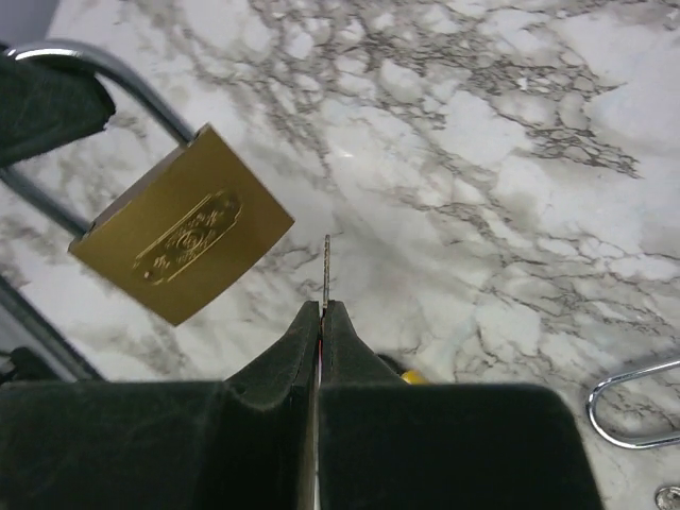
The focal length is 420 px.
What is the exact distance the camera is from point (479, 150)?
28.2 centimetres

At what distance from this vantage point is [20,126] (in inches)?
4.59

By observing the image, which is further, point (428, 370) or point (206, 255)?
point (428, 370)

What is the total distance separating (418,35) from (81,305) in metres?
0.401

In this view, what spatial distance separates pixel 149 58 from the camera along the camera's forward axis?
38.9cm

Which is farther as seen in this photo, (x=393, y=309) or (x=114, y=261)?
(x=393, y=309)

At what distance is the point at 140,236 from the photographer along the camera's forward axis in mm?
142

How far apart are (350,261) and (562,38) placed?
0.204 m

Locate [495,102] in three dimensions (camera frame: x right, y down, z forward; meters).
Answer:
(0.102, -0.104, 0.278)

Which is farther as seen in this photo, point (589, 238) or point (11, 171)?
point (589, 238)

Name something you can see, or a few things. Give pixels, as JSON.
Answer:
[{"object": "thin key", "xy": [326, 269]}]

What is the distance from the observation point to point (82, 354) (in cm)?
41.9

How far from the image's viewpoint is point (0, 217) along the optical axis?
18.44 inches

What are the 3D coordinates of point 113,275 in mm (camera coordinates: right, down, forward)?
(-81, 7, 147)

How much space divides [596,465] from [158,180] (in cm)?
29.2

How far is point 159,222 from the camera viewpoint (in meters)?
0.142

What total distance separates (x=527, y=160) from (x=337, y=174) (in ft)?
0.439

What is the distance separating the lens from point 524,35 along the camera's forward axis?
27.2 centimetres
